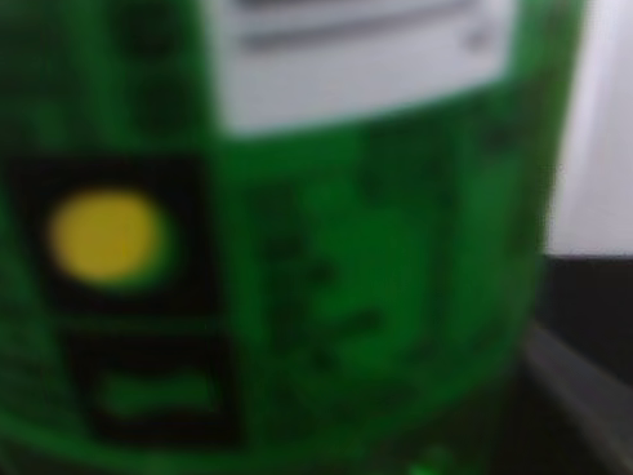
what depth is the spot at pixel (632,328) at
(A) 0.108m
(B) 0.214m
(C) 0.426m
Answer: (B)
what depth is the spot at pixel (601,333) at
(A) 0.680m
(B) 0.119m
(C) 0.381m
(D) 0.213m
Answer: (D)
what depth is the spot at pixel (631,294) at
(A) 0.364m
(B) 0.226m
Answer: (B)
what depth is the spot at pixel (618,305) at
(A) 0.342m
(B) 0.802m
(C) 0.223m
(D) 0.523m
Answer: (C)
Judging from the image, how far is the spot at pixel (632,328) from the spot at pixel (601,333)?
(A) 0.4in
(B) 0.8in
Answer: (A)
